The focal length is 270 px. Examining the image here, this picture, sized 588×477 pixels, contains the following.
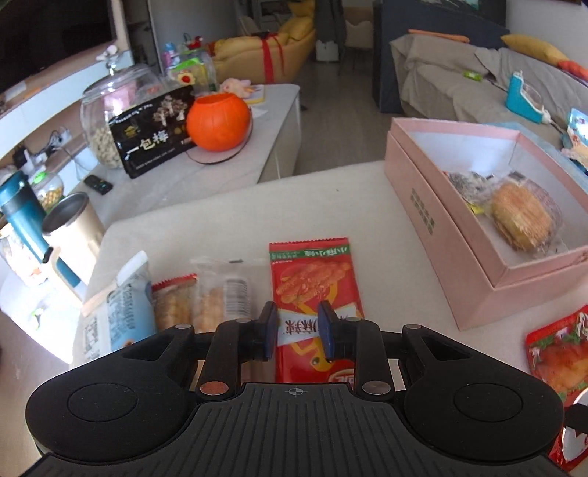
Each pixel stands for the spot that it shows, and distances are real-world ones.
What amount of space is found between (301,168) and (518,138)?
3.585 feet

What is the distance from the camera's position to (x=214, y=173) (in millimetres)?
541

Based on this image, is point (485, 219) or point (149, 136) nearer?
point (485, 219)

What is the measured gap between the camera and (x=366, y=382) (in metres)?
0.06

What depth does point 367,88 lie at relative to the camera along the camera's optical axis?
2.25 meters

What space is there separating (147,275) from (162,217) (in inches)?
4.59

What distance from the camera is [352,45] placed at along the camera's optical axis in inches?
92.97

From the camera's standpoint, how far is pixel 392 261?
0.673ft

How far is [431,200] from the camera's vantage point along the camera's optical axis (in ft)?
0.62

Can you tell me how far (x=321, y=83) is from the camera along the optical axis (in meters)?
2.42

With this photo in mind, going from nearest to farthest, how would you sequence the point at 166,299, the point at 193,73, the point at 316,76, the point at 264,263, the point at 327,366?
the point at 327,366, the point at 166,299, the point at 264,263, the point at 193,73, the point at 316,76

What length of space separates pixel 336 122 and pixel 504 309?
175.4 cm

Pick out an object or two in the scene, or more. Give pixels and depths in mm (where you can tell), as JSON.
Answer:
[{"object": "pink box", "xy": [422, 206], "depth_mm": 204}, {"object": "black plum box", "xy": [154, 139], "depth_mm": 571}, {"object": "glass jar", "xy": [110, 110]}, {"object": "orange pumpkin", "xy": [219, 121], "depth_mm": 532}, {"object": "wrapped cracker pack", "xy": [522, 219], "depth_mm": 181}, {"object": "blue-white pouch", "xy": [121, 312], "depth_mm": 141}]

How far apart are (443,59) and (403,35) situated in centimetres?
33.7

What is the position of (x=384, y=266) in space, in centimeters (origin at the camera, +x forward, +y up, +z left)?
(20.2, -1.9, -6.9)

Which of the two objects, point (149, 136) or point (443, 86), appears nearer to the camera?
point (149, 136)

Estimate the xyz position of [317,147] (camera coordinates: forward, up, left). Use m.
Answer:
(1.426, 0.513, -0.125)

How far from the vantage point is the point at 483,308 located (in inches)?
5.30
